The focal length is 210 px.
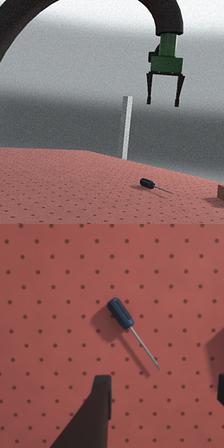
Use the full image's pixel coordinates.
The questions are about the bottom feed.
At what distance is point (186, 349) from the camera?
34.7 centimetres

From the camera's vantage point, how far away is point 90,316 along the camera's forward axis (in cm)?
34.5

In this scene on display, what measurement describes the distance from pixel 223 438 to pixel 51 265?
40.5cm

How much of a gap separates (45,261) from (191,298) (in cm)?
23.9

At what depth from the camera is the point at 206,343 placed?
34.6cm

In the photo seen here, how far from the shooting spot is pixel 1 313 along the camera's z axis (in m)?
0.35

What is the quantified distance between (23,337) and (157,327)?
219mm

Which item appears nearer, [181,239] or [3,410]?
[181,239]

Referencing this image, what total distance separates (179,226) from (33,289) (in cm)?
25.0

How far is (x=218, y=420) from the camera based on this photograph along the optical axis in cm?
35.8

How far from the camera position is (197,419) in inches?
14.10

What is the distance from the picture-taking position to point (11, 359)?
35.4cm

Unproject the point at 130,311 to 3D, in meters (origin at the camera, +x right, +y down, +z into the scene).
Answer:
(0.030, -0.039, 0.343)

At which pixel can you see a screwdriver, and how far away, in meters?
[125,320], 0.324 meters

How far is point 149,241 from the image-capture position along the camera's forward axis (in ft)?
1.09

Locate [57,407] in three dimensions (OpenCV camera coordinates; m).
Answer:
(-0.092, 0.121, 0.361)
